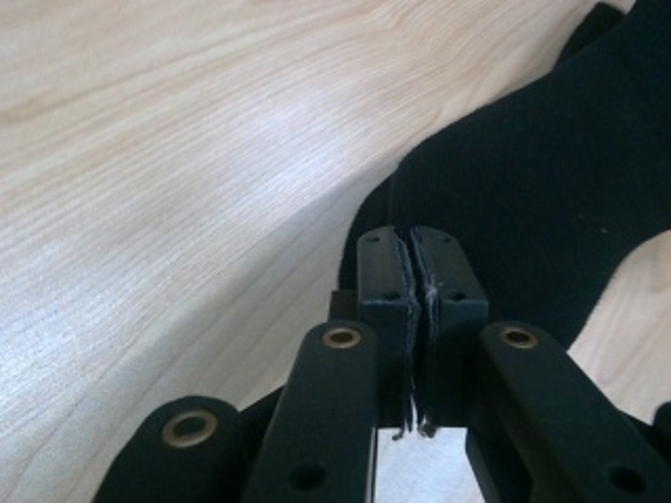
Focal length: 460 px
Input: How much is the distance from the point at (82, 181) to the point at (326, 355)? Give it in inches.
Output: 5.3 inches
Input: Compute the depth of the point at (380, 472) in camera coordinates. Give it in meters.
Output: 0.148 meters
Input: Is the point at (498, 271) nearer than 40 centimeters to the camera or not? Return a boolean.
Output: true
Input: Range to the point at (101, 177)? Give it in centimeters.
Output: 16.8 centimeters
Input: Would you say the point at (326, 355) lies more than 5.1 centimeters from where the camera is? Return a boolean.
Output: true
